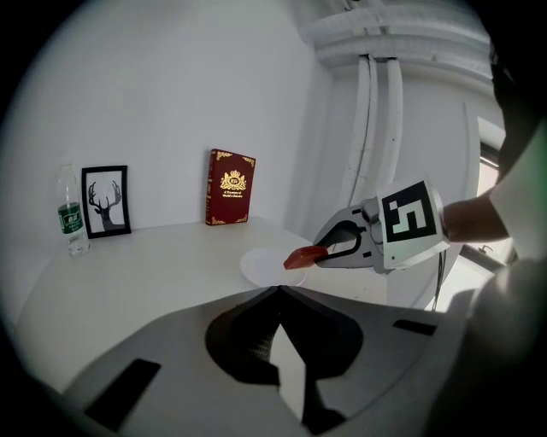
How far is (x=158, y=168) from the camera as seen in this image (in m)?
0.31

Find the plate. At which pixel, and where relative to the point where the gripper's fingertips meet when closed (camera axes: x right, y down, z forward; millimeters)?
[262, 266], offset (-35, 57, 178)

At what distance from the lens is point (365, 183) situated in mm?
598

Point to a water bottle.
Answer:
[73, 211]

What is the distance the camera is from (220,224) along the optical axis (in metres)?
0.48

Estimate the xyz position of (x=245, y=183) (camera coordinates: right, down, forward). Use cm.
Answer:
(-11.5, -14.2, 50.2)

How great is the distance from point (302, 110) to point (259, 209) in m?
0.65

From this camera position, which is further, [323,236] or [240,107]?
[240,107]

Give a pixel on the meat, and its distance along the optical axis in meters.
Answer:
(306, 256), 0.193 meters

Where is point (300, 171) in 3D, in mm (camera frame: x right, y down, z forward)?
(168, -311, 798)

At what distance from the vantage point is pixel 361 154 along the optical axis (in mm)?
585

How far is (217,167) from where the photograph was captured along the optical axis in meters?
0.40

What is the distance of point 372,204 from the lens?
0.445 feet

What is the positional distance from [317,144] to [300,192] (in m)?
0.38

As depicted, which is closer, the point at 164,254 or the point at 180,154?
the point at 164,254

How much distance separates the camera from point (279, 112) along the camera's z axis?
0.53 metres

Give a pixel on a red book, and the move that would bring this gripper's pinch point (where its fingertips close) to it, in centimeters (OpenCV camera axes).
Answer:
(230, 187), offset (-17.3, -17.3, 35.2)

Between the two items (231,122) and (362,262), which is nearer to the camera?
(362,262)

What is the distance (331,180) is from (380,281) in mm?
782

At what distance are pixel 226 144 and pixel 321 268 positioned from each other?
0.53 metres

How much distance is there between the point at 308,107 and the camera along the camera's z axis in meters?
0.65
